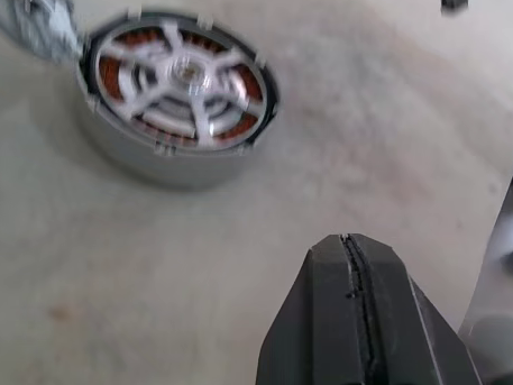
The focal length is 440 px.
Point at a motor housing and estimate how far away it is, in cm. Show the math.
Location: (176, 91)
Edge pixels: (82, 56), (260, 137)
Span in the image = √((260 - 82)² + (137 - 56)²) = 196 px
Actual span ≈ 8.5 cm
Distance = focal length × actual span / span in the image = 440 × 8.5 / 196 = 19.1 cm
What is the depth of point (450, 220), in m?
0.28
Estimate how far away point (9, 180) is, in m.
0.17
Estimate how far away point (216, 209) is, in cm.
20.7
